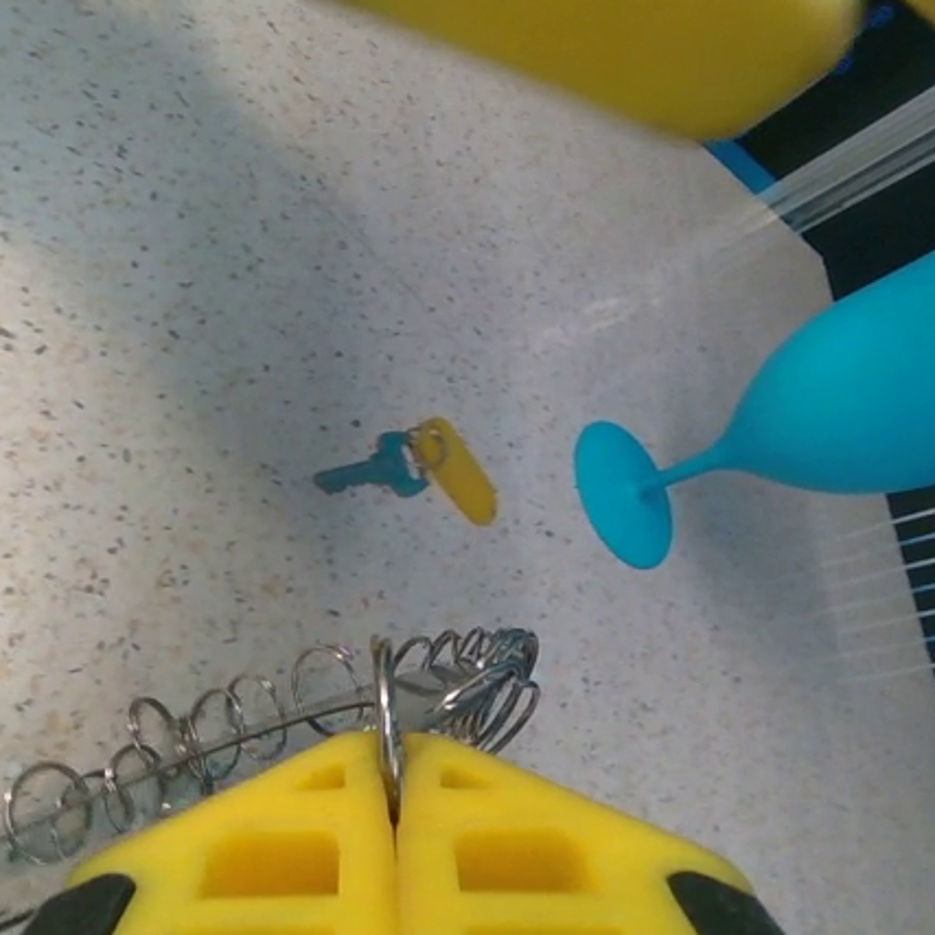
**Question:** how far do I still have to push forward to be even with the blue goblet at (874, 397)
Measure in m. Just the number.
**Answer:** 0.210

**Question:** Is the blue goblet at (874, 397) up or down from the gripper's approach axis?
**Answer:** down

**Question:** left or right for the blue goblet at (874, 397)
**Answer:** right

